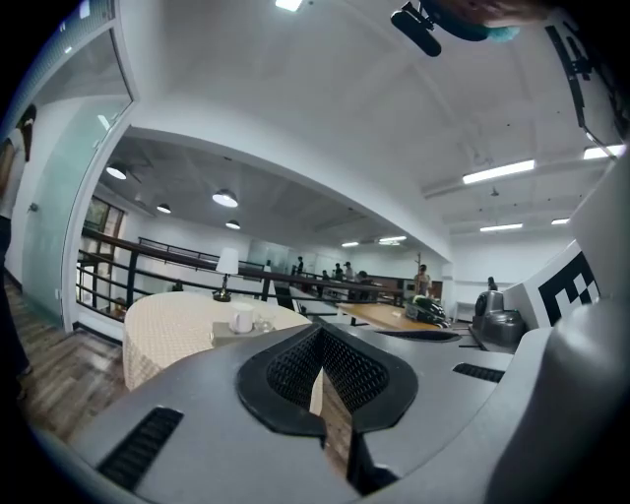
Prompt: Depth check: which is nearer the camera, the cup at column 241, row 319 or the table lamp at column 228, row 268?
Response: cup

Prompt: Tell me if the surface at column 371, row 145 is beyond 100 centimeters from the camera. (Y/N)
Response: Y

